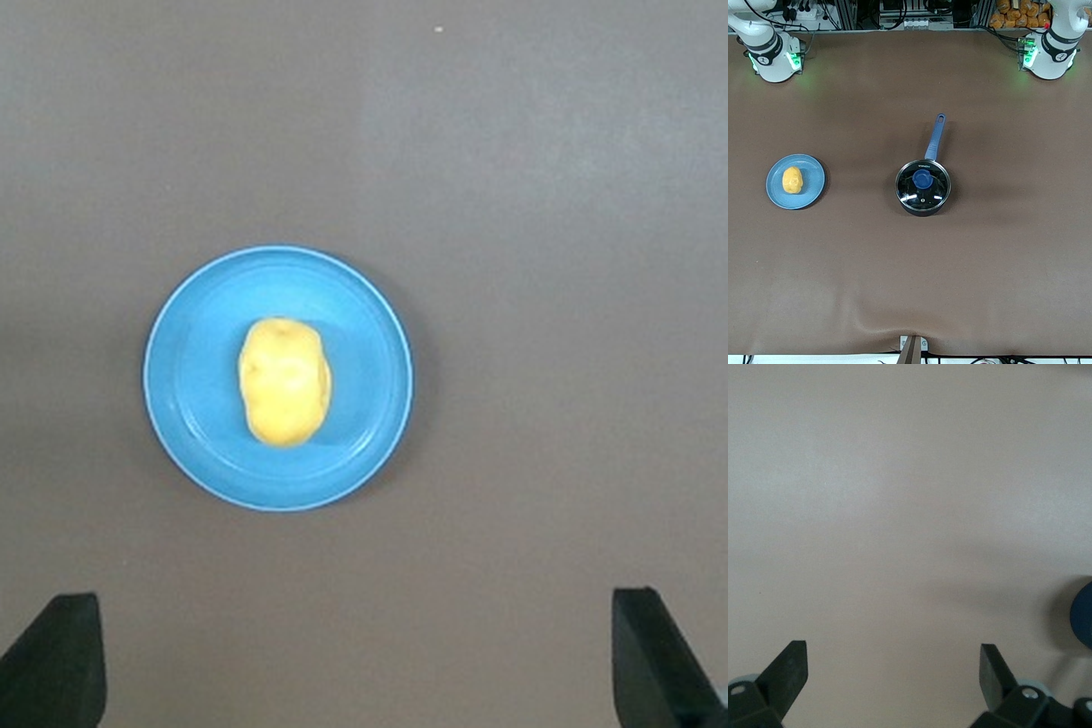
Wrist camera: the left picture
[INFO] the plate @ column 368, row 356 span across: 0.202 m
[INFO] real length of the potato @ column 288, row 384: 0.091 m
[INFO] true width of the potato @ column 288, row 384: 0.063 m
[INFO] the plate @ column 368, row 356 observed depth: 0.650 m
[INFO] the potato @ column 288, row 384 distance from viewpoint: 0.607 m
